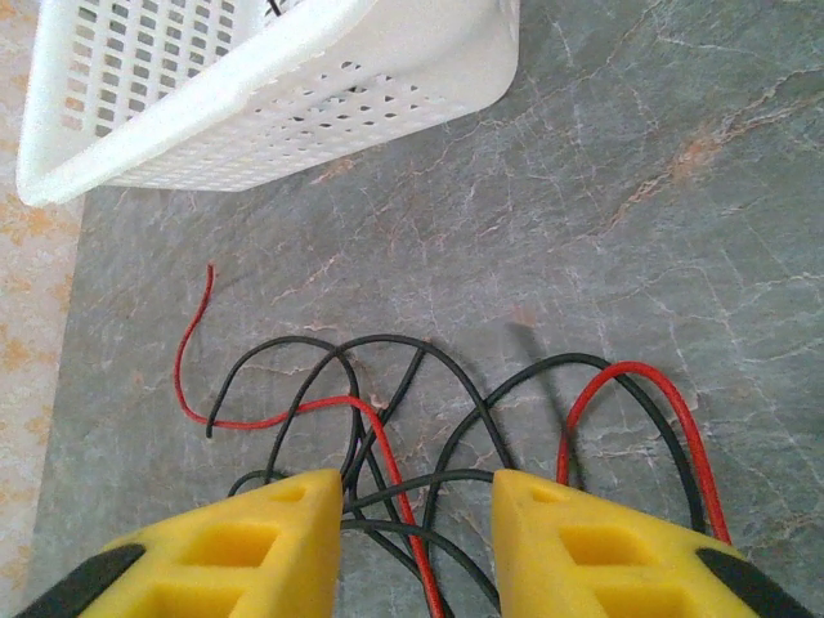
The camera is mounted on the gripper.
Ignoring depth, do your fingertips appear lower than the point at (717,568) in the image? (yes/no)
No.
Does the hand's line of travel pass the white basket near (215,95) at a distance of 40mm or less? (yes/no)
No.
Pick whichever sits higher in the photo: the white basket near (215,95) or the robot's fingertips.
The white basket near (215,95).
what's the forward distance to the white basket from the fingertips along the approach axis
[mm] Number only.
72
